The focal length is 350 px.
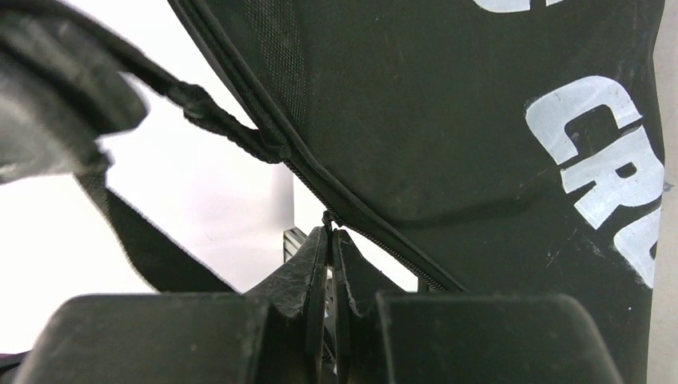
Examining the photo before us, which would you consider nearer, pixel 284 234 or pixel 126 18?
pixel 126 18

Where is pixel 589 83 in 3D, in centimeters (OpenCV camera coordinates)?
(15.5, -6.6, 21.0)

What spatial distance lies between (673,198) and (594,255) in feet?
0.18

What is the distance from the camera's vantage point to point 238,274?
2.307 ft

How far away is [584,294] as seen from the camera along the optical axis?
0.23m

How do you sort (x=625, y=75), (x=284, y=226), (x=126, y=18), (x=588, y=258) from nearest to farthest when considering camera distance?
(x=625, y=75) < (x=588, y=258) < (x=126, y=18) < (x=284, y=226)

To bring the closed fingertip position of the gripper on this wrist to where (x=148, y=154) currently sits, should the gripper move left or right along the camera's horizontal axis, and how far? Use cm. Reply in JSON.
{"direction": "left", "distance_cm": 28.6}

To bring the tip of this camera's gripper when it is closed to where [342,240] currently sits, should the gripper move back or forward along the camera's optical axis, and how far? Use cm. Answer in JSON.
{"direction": "back", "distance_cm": 2.7}

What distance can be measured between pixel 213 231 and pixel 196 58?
0.977ft

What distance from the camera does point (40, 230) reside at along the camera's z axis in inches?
19.58

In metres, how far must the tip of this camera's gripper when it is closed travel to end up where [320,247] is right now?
0.04

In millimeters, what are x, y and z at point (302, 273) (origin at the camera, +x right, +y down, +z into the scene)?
(-9, 22, 91)

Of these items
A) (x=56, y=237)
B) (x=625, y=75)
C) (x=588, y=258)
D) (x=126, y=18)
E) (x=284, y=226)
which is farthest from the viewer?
(x=284, y=226)

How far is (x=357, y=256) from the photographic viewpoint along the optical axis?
0.11m

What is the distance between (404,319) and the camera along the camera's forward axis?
3.2 centimetres

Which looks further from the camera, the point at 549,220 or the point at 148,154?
the point at 148,154

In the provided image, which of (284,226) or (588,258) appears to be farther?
(284,226)

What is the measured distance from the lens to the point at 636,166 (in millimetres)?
217

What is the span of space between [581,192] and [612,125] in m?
0.04

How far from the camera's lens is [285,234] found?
0.73 meters

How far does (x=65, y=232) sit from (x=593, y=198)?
644 millimetres

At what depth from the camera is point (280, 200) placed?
697 millimetres

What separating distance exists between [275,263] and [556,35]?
25.99 inches

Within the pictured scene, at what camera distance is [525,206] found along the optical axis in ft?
0.70

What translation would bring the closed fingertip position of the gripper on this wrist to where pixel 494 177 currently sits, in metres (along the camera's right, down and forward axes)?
(0.097, -0.027, 0.056)

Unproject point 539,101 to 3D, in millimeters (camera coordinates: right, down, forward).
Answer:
(123, -54, 208)

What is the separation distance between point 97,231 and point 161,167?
140 mm
